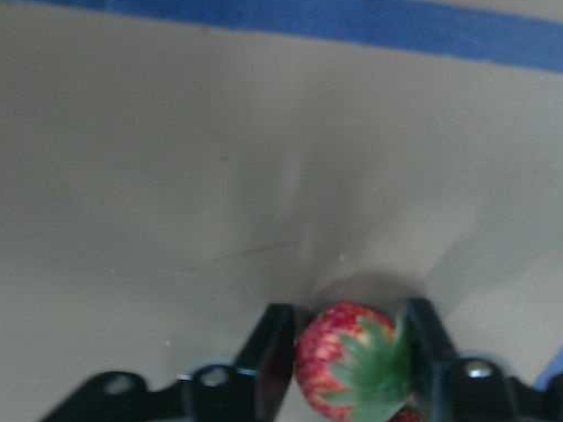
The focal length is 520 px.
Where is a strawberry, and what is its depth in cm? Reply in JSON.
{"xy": [352, 358], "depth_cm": 13.1}
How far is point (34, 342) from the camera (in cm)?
14.7
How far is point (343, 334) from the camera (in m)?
0.13
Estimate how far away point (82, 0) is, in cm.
9.0
